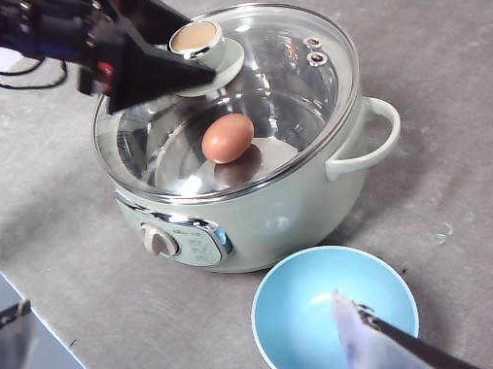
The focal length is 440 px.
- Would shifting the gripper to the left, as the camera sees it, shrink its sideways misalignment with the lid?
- No
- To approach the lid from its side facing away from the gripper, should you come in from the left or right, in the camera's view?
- Right
